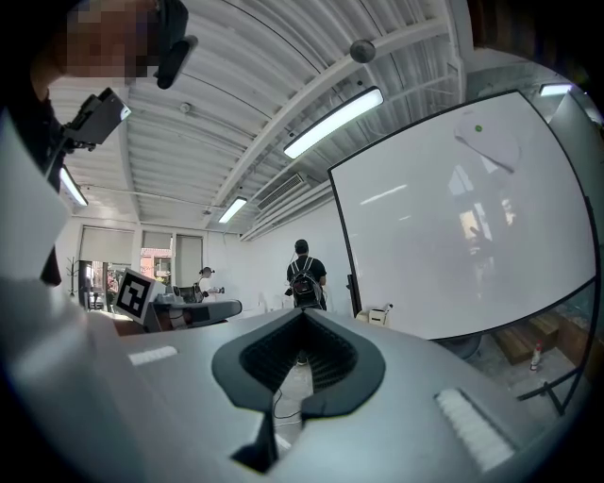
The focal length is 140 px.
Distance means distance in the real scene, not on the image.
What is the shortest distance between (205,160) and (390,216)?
2366 mm

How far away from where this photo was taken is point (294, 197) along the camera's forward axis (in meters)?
2.679

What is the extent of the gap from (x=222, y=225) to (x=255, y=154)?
9.622 ft

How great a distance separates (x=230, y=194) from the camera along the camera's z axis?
2589 millimetres

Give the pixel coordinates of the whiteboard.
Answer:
(462, 218)

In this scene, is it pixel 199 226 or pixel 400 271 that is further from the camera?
pixel 199 226

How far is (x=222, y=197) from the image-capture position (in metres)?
2.372

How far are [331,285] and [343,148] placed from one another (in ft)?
7.616

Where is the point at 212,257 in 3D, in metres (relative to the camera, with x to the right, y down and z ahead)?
(-2.681, 0.555, 3.731)

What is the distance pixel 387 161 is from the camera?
0.529 meters

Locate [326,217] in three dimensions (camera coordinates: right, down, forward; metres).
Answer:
(0.431, -0.413, 2.790)

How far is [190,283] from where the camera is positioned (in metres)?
3.136

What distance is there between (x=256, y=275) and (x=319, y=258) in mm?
2456

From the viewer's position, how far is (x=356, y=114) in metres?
1.052

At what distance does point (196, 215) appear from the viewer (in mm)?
3084

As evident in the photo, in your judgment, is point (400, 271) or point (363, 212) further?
point (363, 212)

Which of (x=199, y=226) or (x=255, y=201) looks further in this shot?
(x=199, y=226)

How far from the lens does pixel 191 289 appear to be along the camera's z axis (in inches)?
121.79
